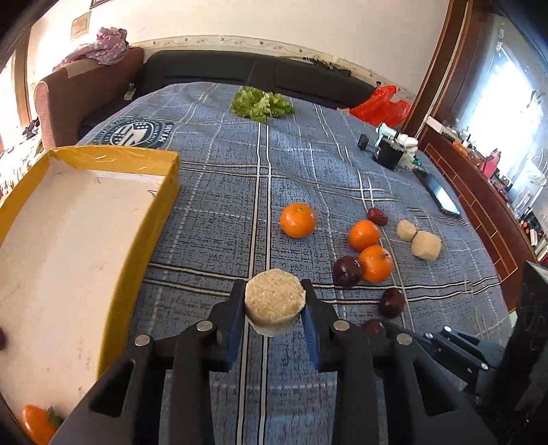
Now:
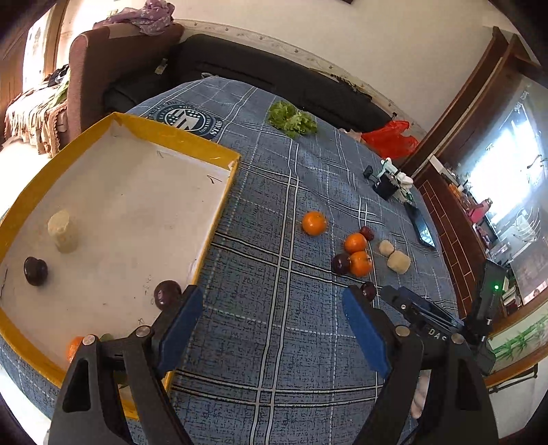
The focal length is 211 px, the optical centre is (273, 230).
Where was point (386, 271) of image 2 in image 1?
[412, 262]
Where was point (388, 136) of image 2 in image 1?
[377, 105]
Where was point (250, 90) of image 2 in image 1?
[211, 87]
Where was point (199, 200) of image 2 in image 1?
[135, 225]
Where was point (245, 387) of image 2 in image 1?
out of view
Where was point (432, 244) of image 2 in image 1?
[456, 211]
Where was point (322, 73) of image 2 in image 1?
[293, 58]
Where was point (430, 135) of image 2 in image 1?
[420, 95]
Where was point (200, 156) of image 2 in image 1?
[137, 170]
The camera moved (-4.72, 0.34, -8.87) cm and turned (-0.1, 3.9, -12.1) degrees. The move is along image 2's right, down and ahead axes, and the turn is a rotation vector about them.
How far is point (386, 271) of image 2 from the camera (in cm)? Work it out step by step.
Same point in image 1: (412, 262)
Lens distortion: too large to triangulate
Estimated depth: about 32.6 cm
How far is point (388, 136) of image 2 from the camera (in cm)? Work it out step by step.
Same point in image 1: (377, 105)
Lens distortion: too large to triangulate
Estimated depth: about 103.7 cm
